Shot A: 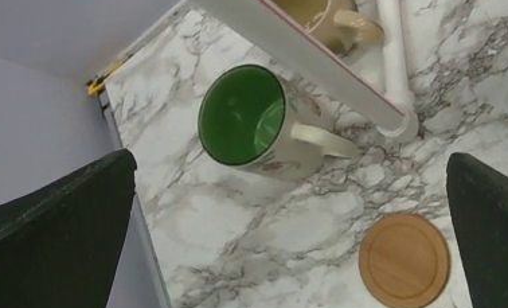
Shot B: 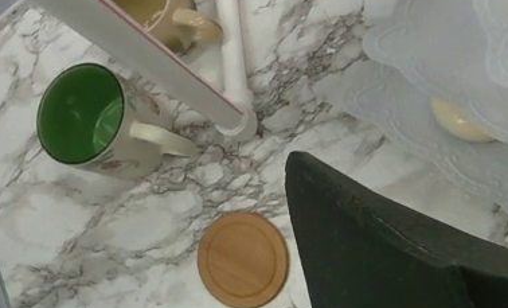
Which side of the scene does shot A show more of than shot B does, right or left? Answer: Left
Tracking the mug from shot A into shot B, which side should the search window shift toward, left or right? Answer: Left
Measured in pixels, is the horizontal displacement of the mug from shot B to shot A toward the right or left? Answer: Right
